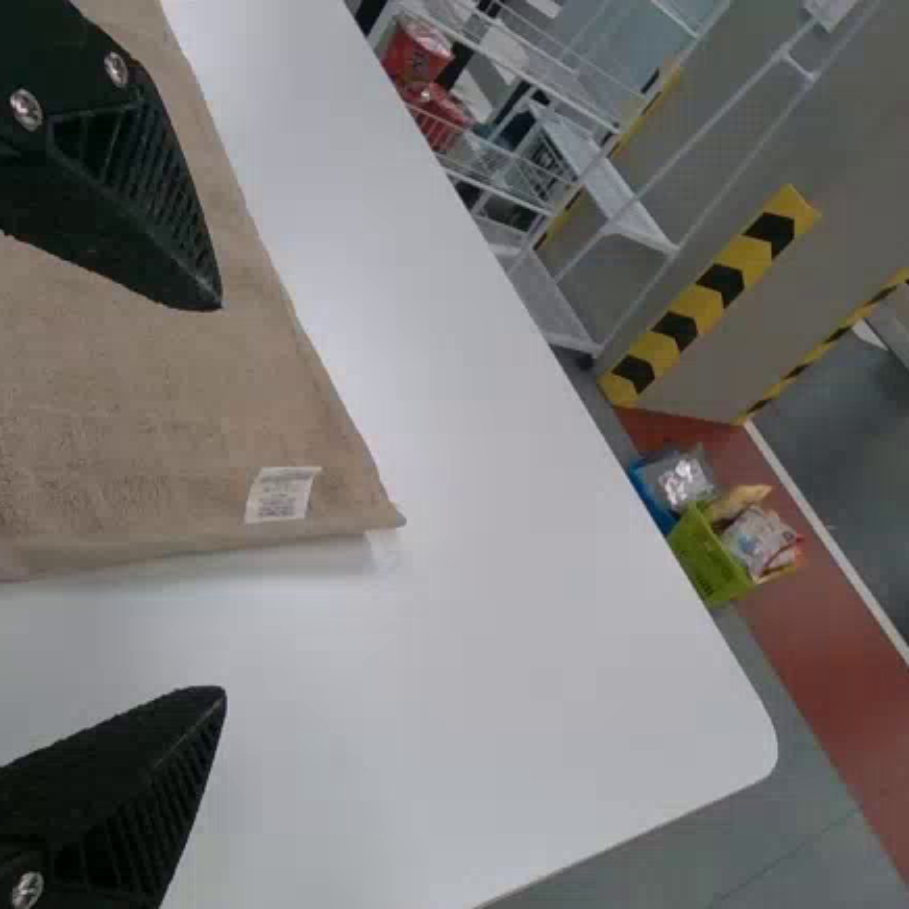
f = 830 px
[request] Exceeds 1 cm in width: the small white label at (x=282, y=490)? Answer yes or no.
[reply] yes
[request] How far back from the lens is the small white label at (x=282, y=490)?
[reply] 35.0 cm.
